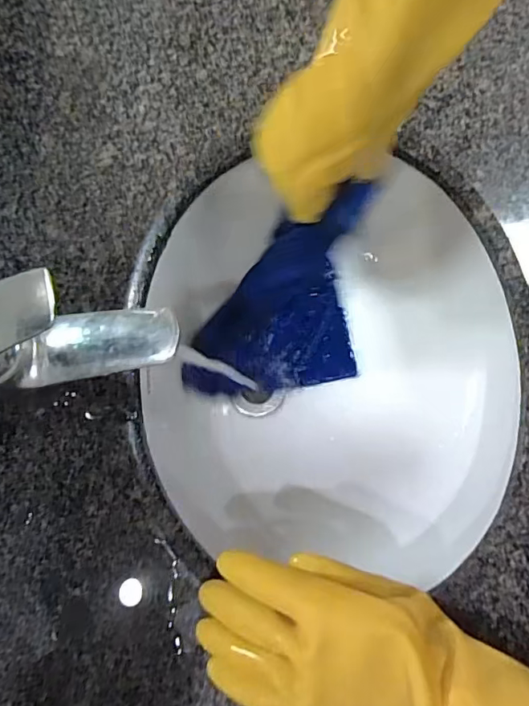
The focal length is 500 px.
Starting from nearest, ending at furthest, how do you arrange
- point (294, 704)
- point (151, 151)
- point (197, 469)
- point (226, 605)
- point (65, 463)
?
point (294, 704), point (226, 605), point (65, 463), point (151, 151), point (197, 469)

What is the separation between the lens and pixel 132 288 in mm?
406

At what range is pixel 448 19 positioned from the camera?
0.301m

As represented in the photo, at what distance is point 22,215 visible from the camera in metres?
0.418

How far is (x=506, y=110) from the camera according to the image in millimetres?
435

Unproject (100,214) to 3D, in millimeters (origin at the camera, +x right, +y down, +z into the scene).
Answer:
(-138, -117, 419)

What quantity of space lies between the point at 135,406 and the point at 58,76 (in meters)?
0.310

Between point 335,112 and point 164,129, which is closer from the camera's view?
point 335,112

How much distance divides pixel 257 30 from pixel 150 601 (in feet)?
1.611

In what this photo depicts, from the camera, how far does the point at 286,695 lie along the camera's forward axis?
0.297m

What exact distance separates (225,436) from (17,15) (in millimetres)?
447

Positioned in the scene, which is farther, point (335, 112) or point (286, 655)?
point (335, 112)

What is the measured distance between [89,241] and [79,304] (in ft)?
0.181

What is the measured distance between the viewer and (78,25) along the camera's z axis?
0.462 metres

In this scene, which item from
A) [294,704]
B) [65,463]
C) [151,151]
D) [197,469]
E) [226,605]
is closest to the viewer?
[294,704]

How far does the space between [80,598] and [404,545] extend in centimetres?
27.4

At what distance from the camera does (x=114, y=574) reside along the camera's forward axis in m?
0.356

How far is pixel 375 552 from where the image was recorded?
450 mm

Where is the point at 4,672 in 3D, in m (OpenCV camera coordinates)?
(-0.177, 0.218, 0.344)

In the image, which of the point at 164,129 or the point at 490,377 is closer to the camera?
the point at 164,129

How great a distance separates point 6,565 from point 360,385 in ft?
1.137

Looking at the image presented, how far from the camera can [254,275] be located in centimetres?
51.1

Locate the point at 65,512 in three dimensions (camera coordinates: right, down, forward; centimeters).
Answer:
(-14.5, 11.6, 36.6)
